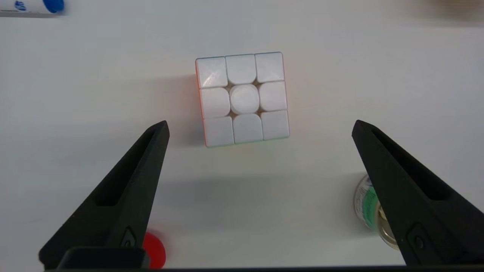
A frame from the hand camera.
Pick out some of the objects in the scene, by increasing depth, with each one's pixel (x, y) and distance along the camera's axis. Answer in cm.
1. white puzzle cube: [243, 98]; 15.6 cm
2. red round object: [154, 248]; 18.9 cm
3. green tin can: [368, 208]; 21.3 cm

